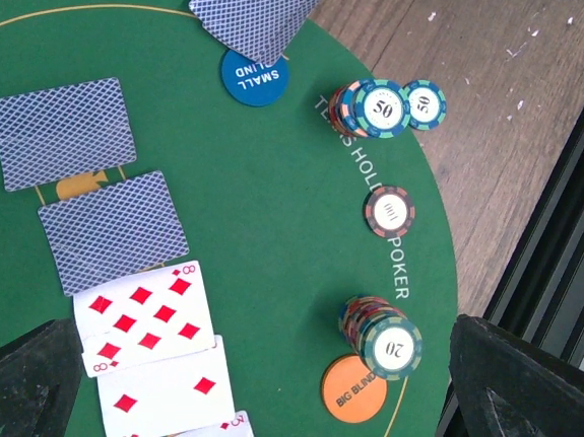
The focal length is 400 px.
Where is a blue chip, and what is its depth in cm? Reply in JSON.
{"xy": [255, 84], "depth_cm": 28.7}
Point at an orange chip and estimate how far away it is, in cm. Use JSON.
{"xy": [354, 393], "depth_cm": 28.8}
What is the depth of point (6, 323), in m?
0.256
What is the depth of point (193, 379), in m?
0.268
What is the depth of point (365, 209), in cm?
29.9
